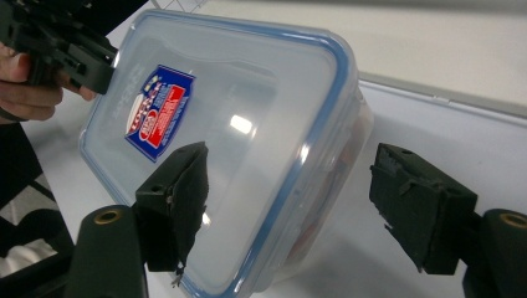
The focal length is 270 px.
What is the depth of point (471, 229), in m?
0.072
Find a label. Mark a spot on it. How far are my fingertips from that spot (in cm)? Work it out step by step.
Where the fingertips would meet: at (284, 169), depth ≈ 11.2 cm
Label: at (163, 96), depth ≈ 17.5 cm
Forward = object depth - fingertip depth = 17.5 - 11.2 = 6.3 cm
Right of the fingertips ≈ -7.3 cm
Down from the fingertips ≈ -4.3 cm
Straight-line distance = sqrt(forward^2 + right^2 + down^2) = sqrt(6.3^2 + (-7.3)^2 + (-4.3)^2) = 10.6 cm
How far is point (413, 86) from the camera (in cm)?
18.6
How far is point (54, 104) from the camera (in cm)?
26.6
